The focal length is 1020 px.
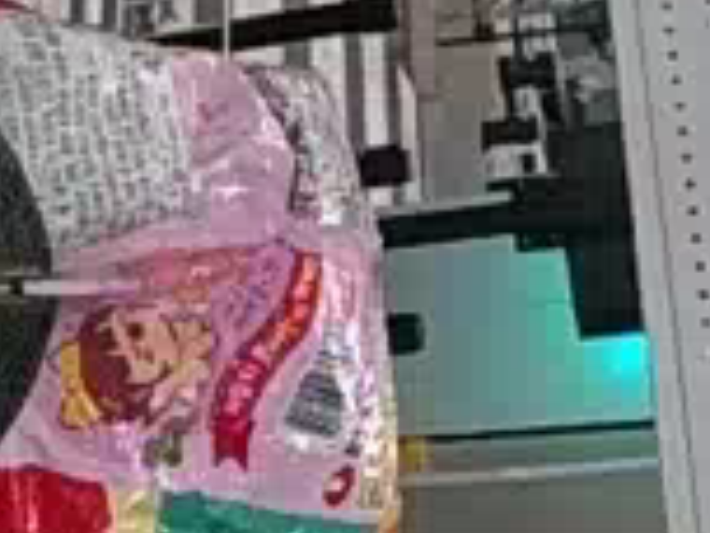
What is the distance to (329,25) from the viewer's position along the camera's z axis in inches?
77.18

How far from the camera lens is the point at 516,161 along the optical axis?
9.574 m

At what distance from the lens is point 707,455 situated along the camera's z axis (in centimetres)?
53.0

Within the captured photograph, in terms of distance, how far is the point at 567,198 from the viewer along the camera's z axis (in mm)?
1505

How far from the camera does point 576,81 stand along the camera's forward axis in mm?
9552

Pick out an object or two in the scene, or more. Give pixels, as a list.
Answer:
- pink bag [203, 264]

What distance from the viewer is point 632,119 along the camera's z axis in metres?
0.583
